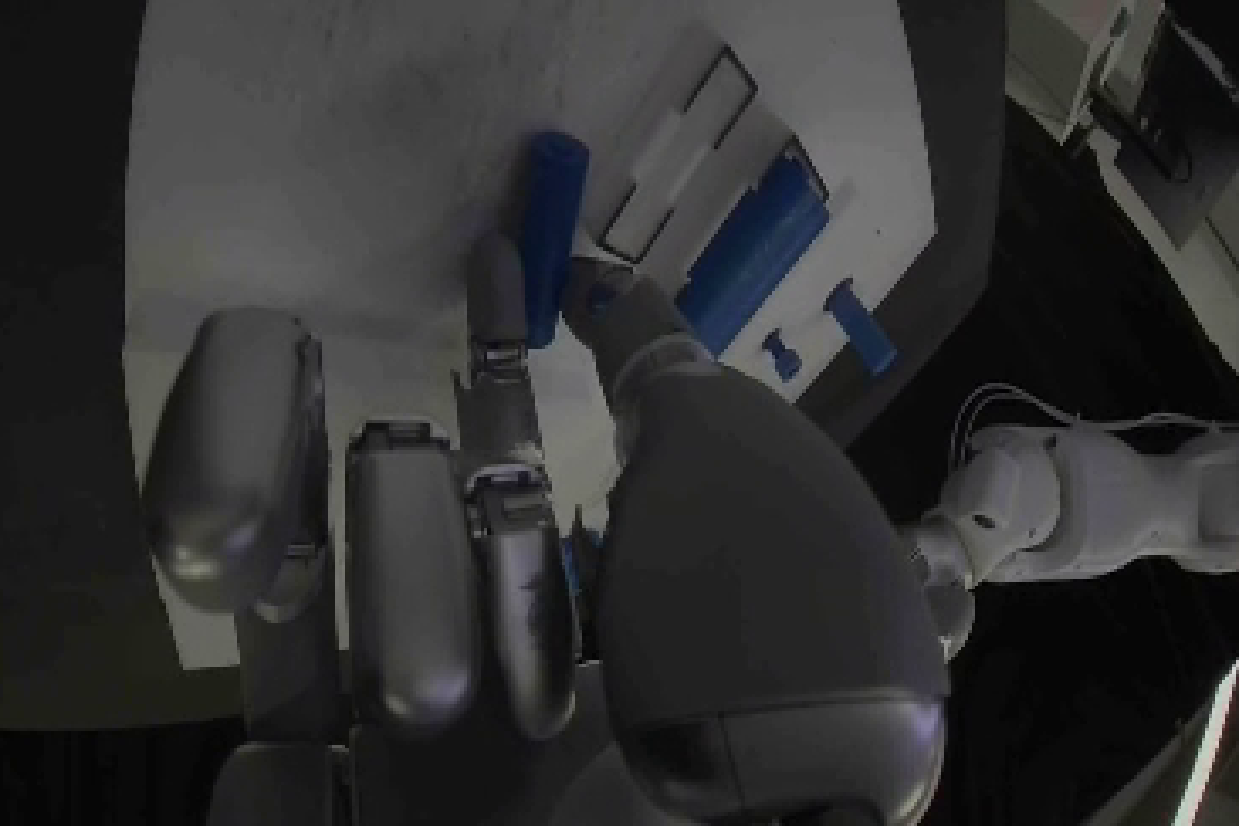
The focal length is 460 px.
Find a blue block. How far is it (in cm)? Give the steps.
Position in the image: (746, 255)
Edge pixels: (723, 224), (784, 273)
Apparent size = √((784 − 723)² + (273 − 224)²) = 78 px
True size ≈ 2.4 cm
Distance from the camera = focal length × true size / apparent size = 460 × 2.4 / 78 = 14.2 cm
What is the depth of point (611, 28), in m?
0.10
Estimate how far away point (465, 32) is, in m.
0.08
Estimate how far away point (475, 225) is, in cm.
11.8
